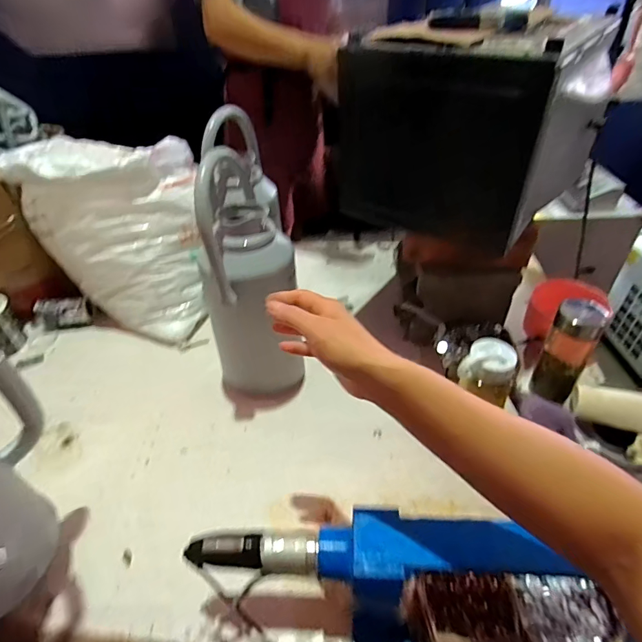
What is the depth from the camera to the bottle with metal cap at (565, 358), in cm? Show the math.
Edge pixels: (591, 300), (542, 398)
Actual size across the line of sight ≈ 19.4 cm
Size in the image = √((591 - 542)² + (398 - 300)²) = 110 px
Focal length ≈ 420 px
Distance = focal length · actual size / size in the image = 420 · 19.4 / 110 = 74.1 cm
